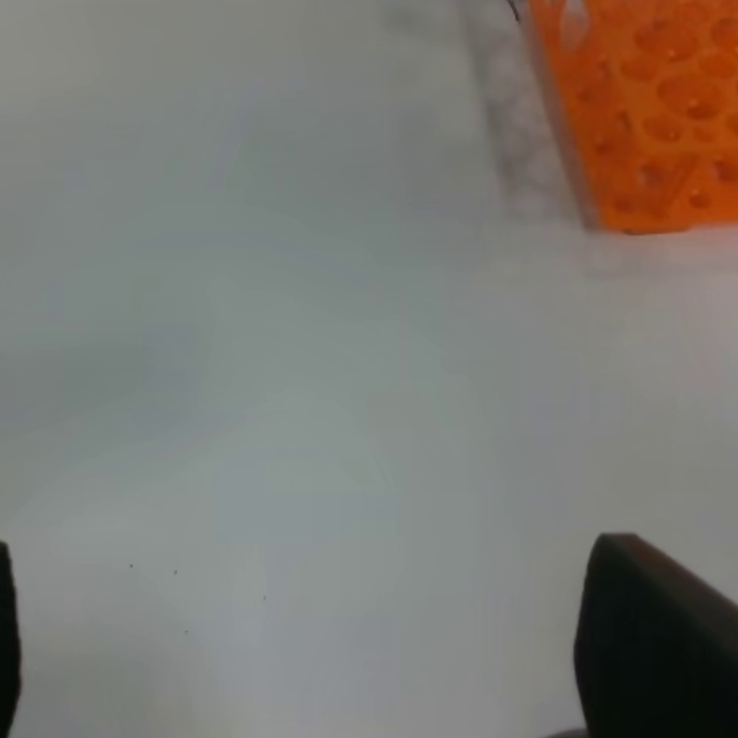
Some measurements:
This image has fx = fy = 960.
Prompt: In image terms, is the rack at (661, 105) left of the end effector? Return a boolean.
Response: False

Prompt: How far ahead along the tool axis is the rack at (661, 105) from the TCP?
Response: 32.5cm

